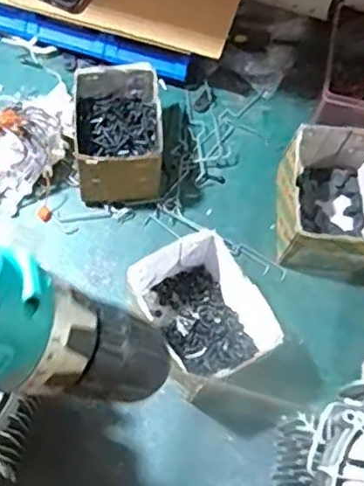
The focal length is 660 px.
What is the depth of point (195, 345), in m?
0.667
